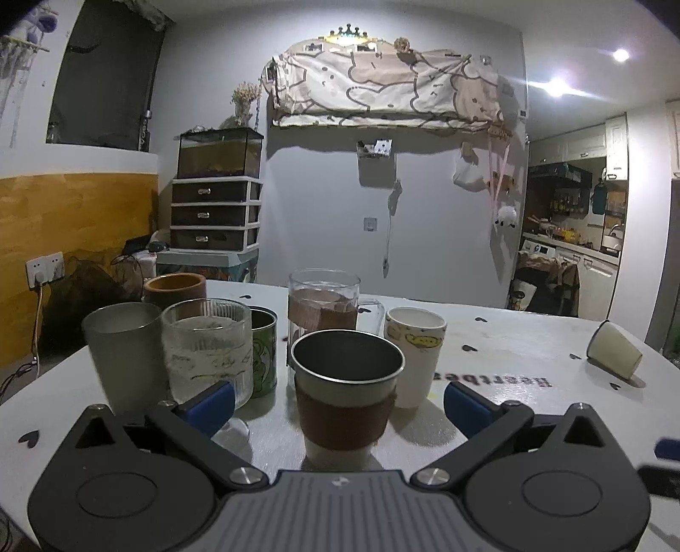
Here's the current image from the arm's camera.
more distant of the spot at (521, 213) / the spot at (210, 460): the spot at (521, 213)
direct distance the spot at (511, 246)–the spot at (521, 213): 0.16 m
spatial distance the spot at (210, 460) to the spot at (563, 113): 2.92 m
closer to camera (the spot at (204, 377) vs the spot at (511, 246)): the spot at (204, 377)
farther from viewpoint the spot at (563, 113) vs the spot at (330, 255): the spot at (563, 113)
3D distance between the spot at (204, 377) and the spot at (330, 255): 1.16 m
